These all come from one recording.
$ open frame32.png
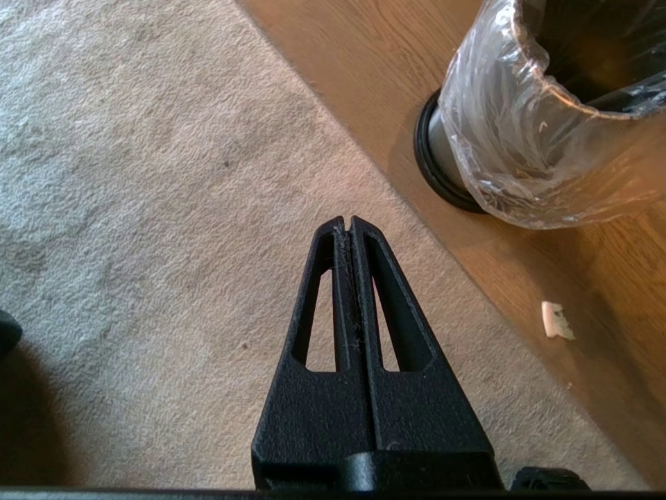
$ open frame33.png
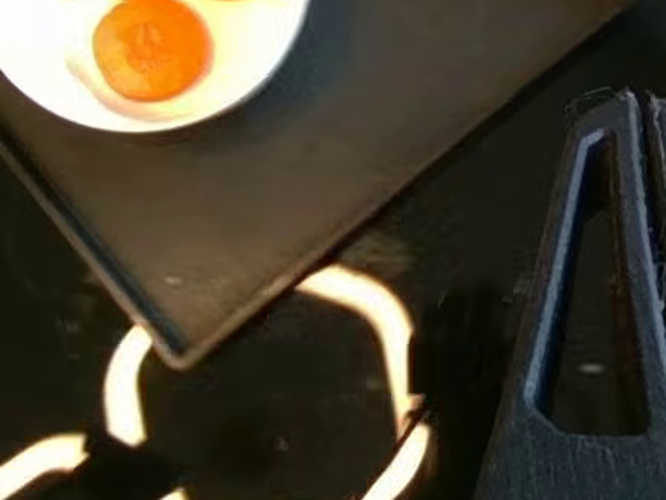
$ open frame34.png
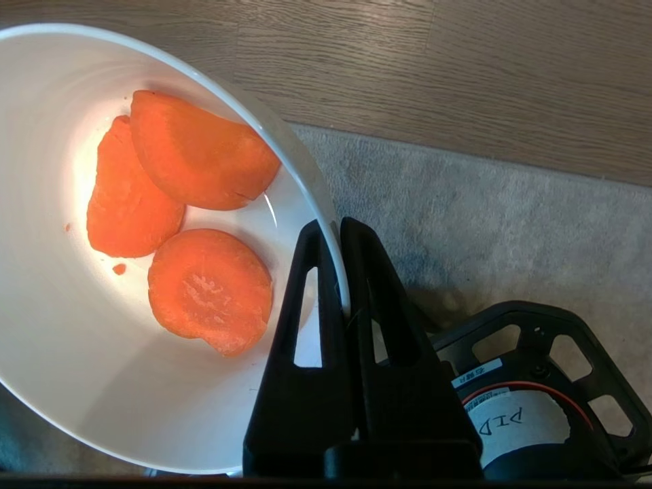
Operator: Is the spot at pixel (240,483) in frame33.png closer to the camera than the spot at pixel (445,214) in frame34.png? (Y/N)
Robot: Y
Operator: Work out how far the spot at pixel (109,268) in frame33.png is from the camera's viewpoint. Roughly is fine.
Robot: 17 in
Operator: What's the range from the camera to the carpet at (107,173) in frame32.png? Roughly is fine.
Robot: 27 in
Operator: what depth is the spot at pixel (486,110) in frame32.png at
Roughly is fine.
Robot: 20 in
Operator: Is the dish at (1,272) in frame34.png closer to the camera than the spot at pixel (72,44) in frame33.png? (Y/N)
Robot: Y
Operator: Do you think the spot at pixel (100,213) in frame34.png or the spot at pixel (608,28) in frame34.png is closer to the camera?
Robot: the spot at pixel (100,213) in frame34.png
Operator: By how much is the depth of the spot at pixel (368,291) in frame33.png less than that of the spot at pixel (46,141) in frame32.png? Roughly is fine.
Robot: 11 in
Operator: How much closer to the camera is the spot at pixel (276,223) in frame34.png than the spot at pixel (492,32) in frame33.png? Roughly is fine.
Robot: 11 in
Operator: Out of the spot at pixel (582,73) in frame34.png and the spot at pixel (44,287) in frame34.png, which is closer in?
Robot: the spot at pixel (44,287) in frame34.png
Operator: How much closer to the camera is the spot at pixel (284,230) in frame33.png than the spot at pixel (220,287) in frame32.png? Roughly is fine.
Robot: 10 in
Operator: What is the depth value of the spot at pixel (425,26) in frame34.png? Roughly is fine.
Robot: 27 in
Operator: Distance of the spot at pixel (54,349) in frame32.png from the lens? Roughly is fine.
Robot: 25 in
